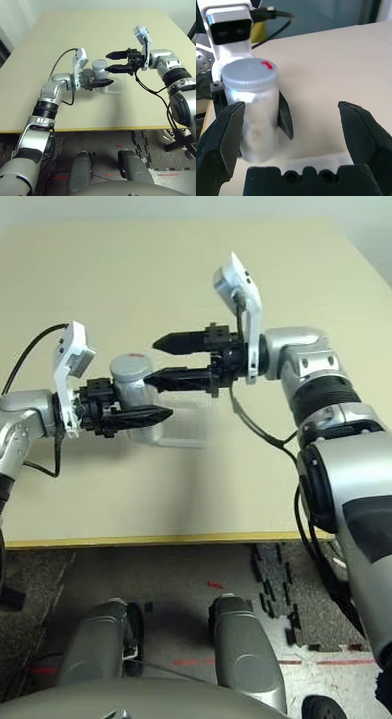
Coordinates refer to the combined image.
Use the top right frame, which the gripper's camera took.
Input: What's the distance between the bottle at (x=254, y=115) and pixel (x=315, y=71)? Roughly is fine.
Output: 357 millimeters.
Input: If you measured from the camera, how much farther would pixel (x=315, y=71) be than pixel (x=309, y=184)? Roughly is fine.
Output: 414 millimeters.
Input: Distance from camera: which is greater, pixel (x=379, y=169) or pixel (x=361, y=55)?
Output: Pixel (x=361, y=55).
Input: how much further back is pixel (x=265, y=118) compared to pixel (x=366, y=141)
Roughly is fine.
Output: 59 millimeters.
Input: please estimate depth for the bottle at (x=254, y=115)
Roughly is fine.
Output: 140 millimeters.
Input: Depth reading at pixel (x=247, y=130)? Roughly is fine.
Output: 148 millimeters.
